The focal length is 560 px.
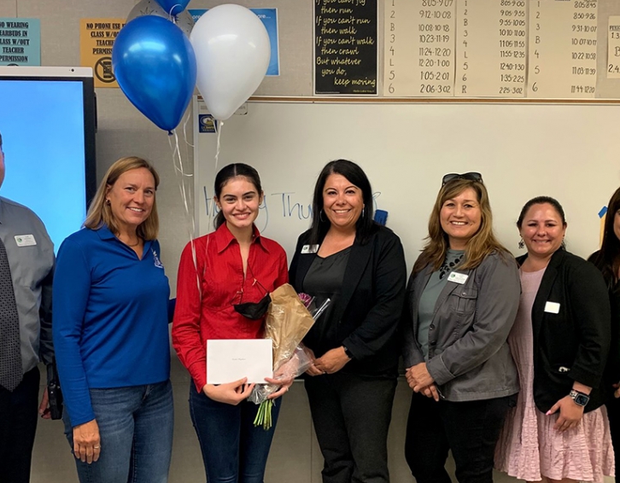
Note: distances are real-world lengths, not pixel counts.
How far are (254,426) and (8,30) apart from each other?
1.94 metres

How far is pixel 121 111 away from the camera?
8.01ft

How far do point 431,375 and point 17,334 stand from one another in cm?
146

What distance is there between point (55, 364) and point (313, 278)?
95 cm

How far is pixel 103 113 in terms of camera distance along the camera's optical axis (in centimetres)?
243

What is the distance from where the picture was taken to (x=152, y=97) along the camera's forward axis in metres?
1.87

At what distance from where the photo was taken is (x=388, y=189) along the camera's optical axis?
2554mm

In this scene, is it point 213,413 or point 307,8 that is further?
point 307,8

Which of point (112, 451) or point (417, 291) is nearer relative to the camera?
point (112, 451)

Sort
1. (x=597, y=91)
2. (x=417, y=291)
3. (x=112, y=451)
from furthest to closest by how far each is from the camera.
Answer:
(x=597, y=91) > (x=417, y=291) > (x=112, y=451)

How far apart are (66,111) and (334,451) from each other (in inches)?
67.6

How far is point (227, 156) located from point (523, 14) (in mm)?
1486

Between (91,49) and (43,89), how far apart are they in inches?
12.7

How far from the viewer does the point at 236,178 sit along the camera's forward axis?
76.1 inches

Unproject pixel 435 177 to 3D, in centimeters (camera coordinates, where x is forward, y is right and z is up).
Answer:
(257, 57, 29)

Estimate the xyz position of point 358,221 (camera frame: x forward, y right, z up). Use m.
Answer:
(2.16, 0.18, 0.08)

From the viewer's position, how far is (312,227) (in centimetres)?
223

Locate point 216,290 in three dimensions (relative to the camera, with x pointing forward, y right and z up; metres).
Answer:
(1.94, -0.32, -0.17)

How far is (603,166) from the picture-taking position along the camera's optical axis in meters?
2.64

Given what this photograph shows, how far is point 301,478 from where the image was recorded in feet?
8.48

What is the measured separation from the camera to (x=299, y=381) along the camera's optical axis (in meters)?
2.56

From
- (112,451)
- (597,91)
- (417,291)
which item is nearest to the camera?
(112,451)

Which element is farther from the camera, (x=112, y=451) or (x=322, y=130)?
(x=322, y=130)
